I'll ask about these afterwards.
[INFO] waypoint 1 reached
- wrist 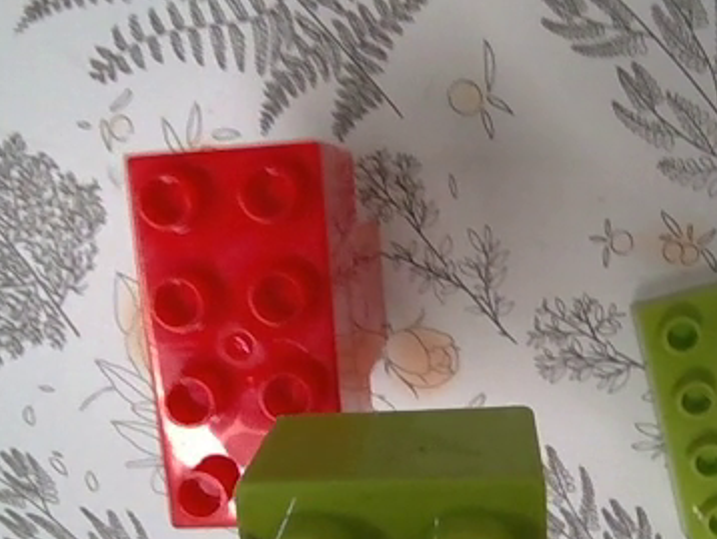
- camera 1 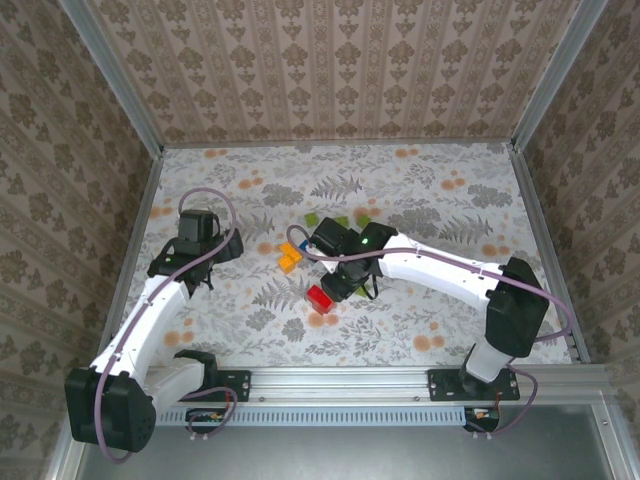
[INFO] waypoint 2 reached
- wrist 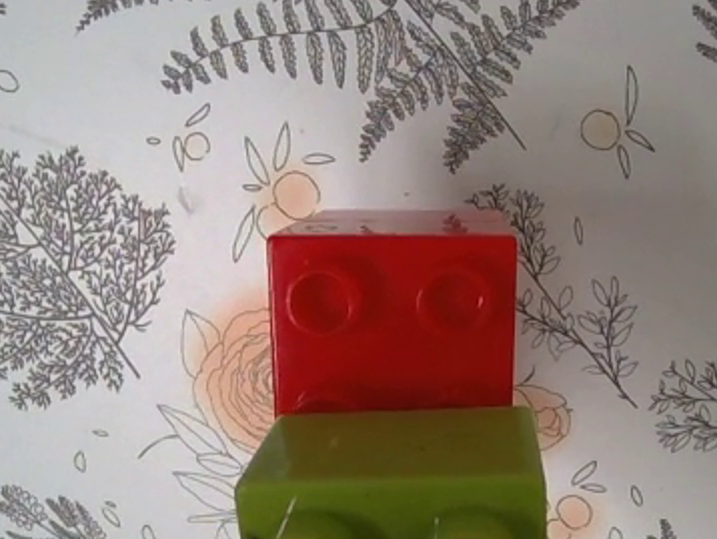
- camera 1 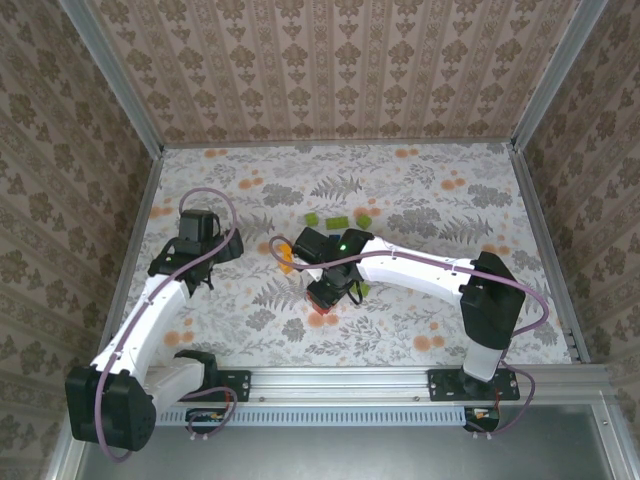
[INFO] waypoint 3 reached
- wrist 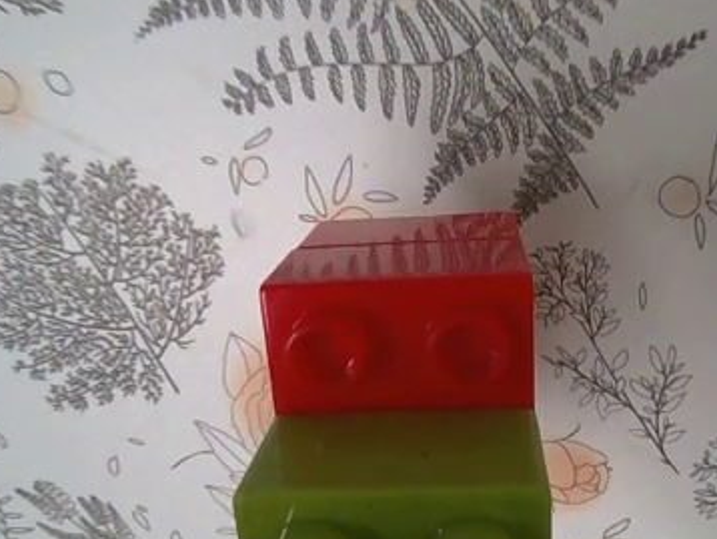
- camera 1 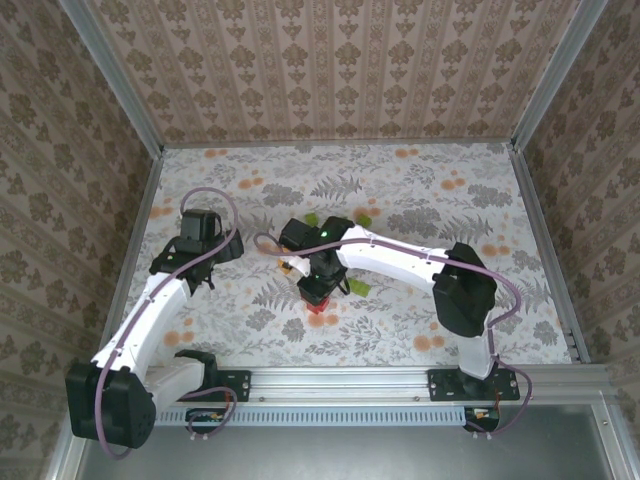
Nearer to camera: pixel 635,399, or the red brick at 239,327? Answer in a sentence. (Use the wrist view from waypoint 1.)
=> The red brick at 239,327 is closest.
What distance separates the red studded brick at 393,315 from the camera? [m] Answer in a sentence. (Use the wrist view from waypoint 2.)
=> The depth is 0.096 m.
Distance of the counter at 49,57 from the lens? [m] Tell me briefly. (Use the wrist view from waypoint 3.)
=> Somewhere near 0.170 m.
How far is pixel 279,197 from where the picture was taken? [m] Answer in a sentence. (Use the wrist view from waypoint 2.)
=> It's about 0.177 m away.
